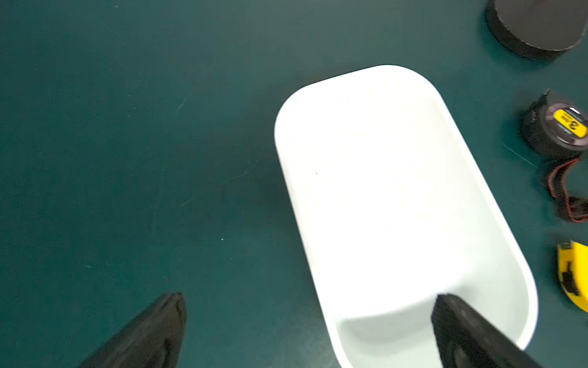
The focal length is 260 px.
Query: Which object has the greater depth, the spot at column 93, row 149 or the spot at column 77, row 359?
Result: spot at column 93, row 149
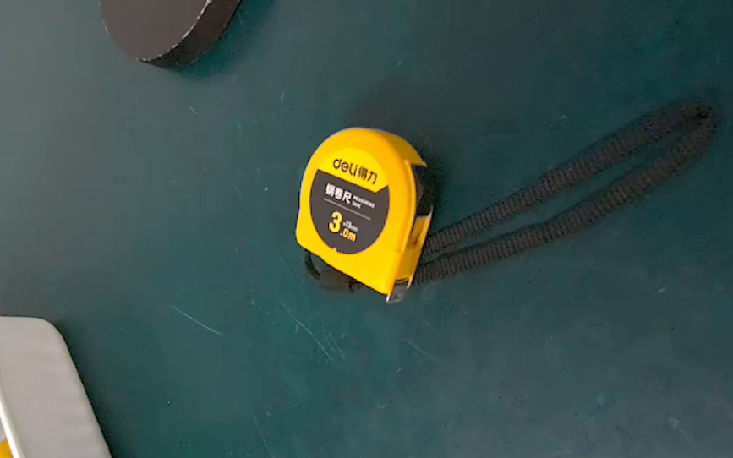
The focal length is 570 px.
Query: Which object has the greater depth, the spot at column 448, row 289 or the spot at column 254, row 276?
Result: spot at column 254, row 276
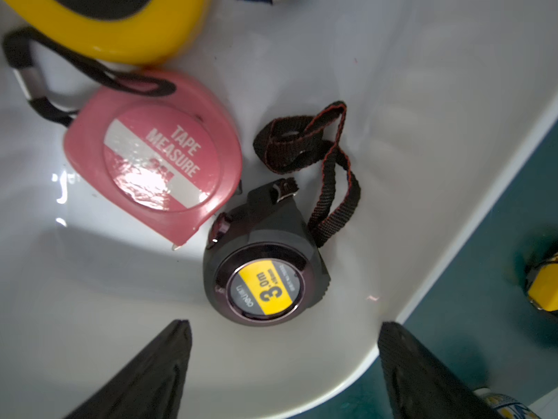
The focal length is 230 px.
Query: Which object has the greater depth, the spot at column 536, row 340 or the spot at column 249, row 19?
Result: spot at column 536, row 340
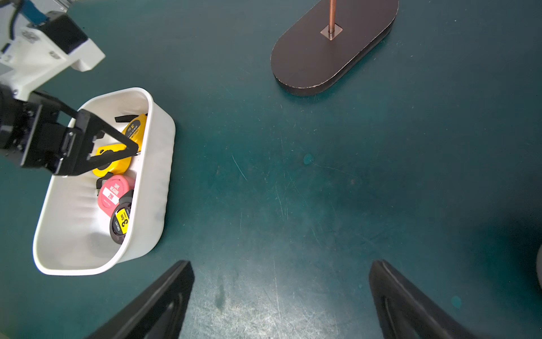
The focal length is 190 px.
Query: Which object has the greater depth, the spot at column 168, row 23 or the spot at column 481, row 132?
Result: spot at column 168, row 23
